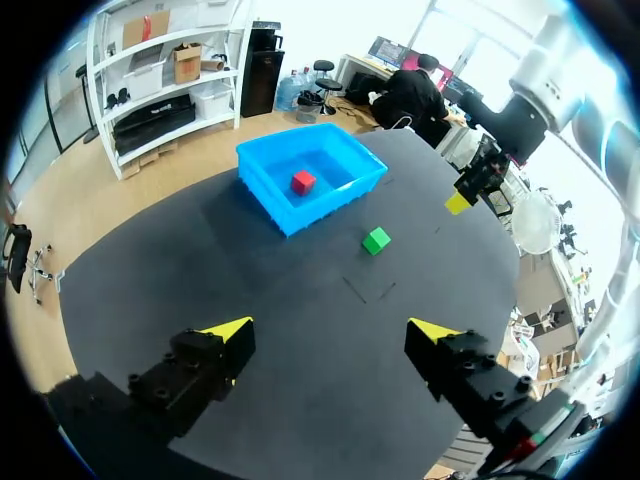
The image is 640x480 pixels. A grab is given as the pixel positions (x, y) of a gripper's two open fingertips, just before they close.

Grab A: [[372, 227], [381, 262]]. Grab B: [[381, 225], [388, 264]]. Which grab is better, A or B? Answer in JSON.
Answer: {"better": "A", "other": "slips"}

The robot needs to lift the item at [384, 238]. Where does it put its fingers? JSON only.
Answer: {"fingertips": [[368, 224], [380, 265]]}

